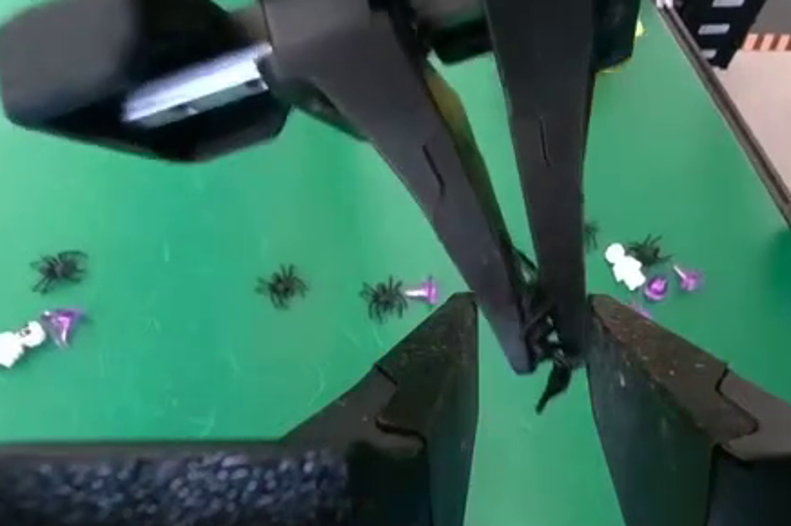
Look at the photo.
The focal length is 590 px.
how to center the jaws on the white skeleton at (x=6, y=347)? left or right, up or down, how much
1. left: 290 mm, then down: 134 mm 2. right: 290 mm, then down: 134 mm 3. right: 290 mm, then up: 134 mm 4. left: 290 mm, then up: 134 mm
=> 1
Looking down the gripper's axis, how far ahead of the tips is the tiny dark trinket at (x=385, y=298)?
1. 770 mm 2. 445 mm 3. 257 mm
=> 3
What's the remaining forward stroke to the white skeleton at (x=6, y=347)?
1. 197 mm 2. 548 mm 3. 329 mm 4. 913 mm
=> 1
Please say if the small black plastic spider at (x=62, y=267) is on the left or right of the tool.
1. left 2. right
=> 1
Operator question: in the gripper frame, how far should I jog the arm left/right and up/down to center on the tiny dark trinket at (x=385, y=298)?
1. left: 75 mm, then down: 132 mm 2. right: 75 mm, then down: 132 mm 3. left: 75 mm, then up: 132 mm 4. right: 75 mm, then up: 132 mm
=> 1
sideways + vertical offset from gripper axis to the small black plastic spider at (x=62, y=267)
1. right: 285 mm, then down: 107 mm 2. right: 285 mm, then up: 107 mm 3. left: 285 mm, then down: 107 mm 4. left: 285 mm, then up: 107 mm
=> 3
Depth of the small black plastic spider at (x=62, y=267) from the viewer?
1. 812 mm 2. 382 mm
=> 2
